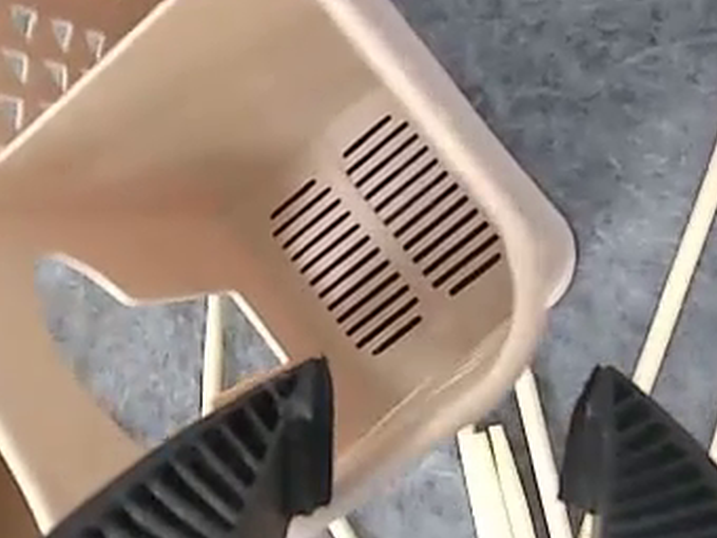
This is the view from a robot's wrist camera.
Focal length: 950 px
Q: Can you measure the spot at pixel x=551, y=163 to the spot at pixel x=355, y=347?
A: 14 centimetres
B: 8 centimetres
A: B
Q: Give the depth of the spot at pixel x=477, y=311 relative to the camera.
A: 52 centimetres
B: 27 centimetres
A: B
Q: Which is closer to the camera if you compare the spot at pixel x=627, y=106 and the spot at pixel x=91, y=292?
A: the spot at pixel x=627, y=106
B: the spot at pixel x=91, y=292
A: A
Q: Quick one: depth of the spot at pixel x=355, y=347?
A: 28 centimetres
B: 50 centimetres
A: A
Q: For my depth test, please say which of the spot at pixel x=252, y=429 and the spot at pixel x=551, y=163 is the farther object.
A: the spot at pixel x=551, y=163
B: the spot at pixel x=252, y=429
A: A
Q: What depth would a depth sensor at the camera report for the spot at pixel x=349, y=117?
A: 15 centimetres
B: 49 centimetres
C: 86 centimetres
D: 27 centimetres
A: D
Q: Work out how far the spot at pixel x=252, y=429 is from the spot at pixel x=349, y=117.
A: 8 centimetres
B: 17 centimetres
A: B
Q: Judging from the image, how far is the spot at pixel x=627, y=106 from the spot at pixel x=477, y=311?
A: 5 centimetres
B: 7 centimetres
A: B
